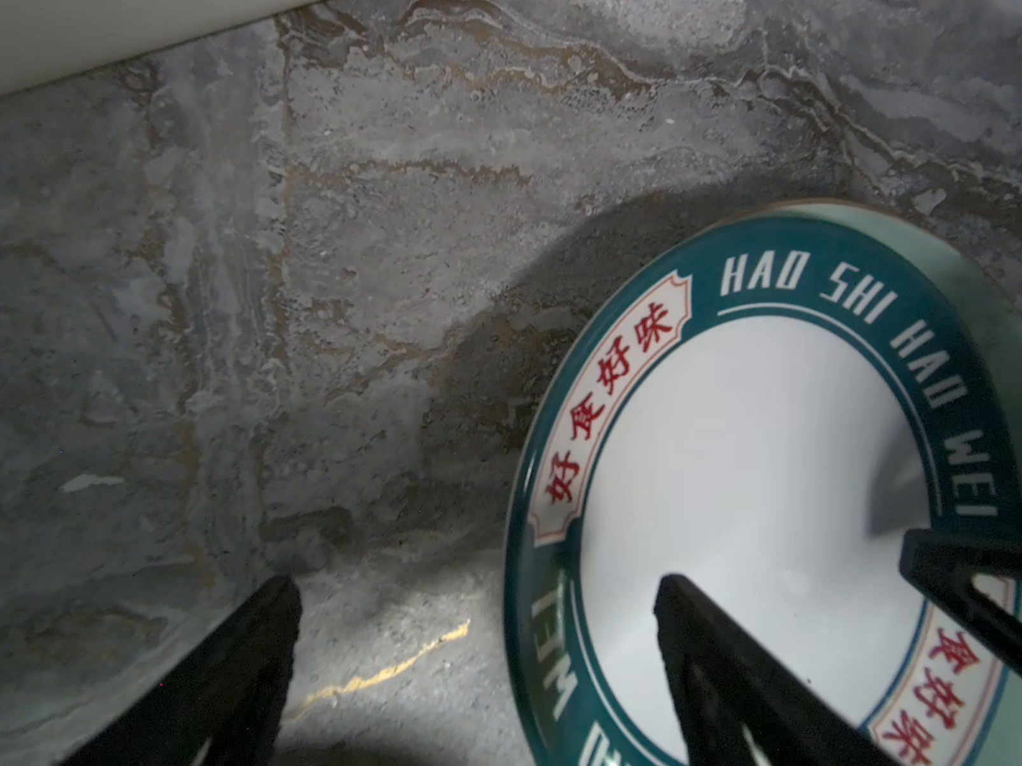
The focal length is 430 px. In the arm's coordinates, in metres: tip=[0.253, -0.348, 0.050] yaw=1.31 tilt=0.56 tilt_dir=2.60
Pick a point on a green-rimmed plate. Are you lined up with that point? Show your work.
Green-rimmed plate: at (803, 397)
Spot straight below the gripper: (454, 543)
Offset right in the image ≈ 0.117 m
Offset up in the image ≈ 0.043 m
Image right, in the arm's axes = (cos(yaw), sin(yaw)) = (cos(1.31), sin(1.31)) = (0.258, 0.966)
Image up, in the arm's axes = (-sin(yaw), cos(yaw)) = (-0.966, 0.258)
Move = offset right × image right + offset up × image up = 0.117 × (0.258, 0.966) + 0.043 × (-0.966, 0.258) = (-0.011, 0.124) m
Target = tip + move = (0.253, -0.348) + (-0.011, 0.124) = (0.242, -0.224) m
Length of the move = √((-0.011)² + 0.124²) = 0.124 m
Lined up (within 0.02 m)? 0.124 ≥ 0.02, so no
